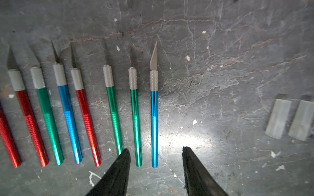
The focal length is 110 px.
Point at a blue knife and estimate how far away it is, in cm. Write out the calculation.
Location: (154, 118)
Opposite edges: (153, 49), (156, 168)
Apparent size = sqrt((156 - 153)^2 + (168 - 49)^2) = 119 px
Real size: about 13.6 cm
Depth = focal length * real size / apparent size = 110 * 13.6 / 119 = 12.6 cm
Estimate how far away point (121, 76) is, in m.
0.119
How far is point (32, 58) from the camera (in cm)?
11.5
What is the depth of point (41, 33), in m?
0.110
